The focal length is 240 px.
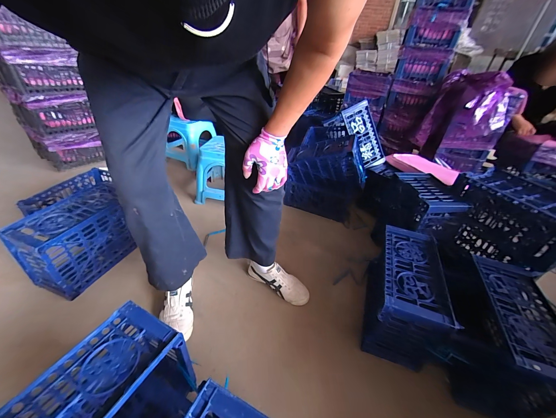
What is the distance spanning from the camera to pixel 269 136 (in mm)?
530

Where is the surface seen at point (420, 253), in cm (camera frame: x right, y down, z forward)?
(44.7, 13.8, 74.0)

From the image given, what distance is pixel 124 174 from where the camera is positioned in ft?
1.501

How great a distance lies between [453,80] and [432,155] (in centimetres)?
40.0

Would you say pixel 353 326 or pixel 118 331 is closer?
pixel 118 331

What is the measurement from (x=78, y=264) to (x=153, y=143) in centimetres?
58.6

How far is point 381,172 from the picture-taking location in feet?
4.148

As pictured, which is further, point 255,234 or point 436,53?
point 436,53

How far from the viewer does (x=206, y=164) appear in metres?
1.147

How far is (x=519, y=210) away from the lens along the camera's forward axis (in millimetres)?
749

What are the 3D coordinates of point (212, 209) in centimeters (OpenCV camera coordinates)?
(-33.7, 0.3, 121.9)

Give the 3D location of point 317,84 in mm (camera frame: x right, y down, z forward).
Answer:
(71, -225, 427)

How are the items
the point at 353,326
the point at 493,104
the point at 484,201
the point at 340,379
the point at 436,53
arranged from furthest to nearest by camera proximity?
the point at 436,53 → the point at 493,104 → the point at 484,201 → the point at 353,326 → the point at 340,379

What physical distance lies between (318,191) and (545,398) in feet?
3.069

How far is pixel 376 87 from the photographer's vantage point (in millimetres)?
1430

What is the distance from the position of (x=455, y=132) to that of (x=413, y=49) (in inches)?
20.20

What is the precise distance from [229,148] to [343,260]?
664 mm

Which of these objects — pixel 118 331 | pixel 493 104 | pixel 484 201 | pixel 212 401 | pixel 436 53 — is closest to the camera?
pixel 212 401

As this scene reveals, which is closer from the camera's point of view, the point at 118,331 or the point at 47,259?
the point at 118,331

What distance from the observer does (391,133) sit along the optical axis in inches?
61.55

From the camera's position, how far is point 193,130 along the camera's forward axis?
151.4cm

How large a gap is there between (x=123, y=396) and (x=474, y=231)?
4.127ft

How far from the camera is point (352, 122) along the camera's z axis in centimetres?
125.1
